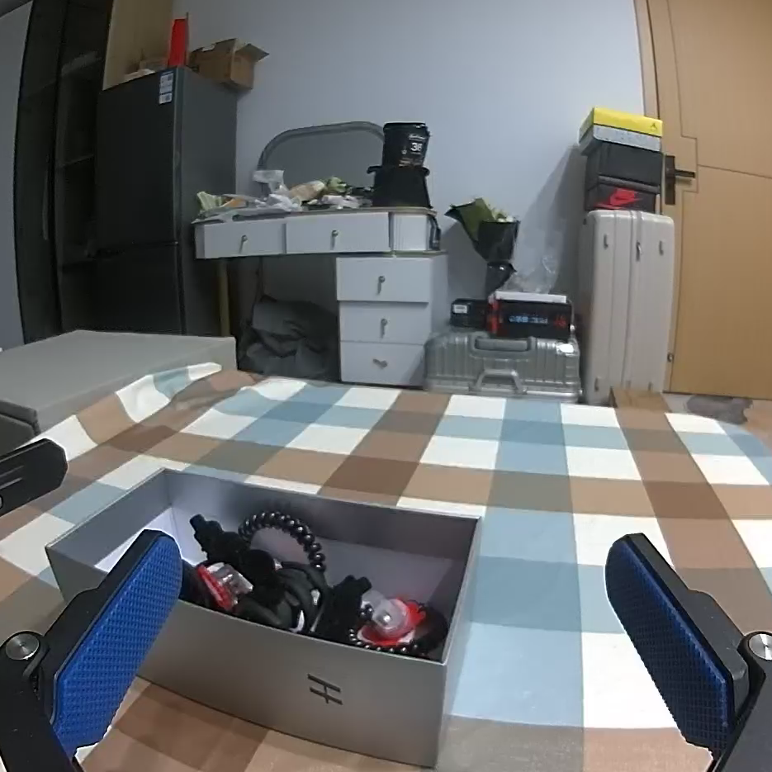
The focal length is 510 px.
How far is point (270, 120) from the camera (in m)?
2.113
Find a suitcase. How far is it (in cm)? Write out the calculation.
Position in the image: (463, 363)
Opposite edges: (425, 360), (579, 370)
Span in pixels = √((579 − 425)² + (370 − 360)²) = 154 px
True span ≈ 46.0 cm
Distance from the camera = focal length × true span / span in pixels = 510 × 46.0 / 154 = 152.3 cm
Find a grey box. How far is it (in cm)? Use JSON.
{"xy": [371, 703], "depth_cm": 15.0}
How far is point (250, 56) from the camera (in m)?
1.979
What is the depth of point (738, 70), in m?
1.533
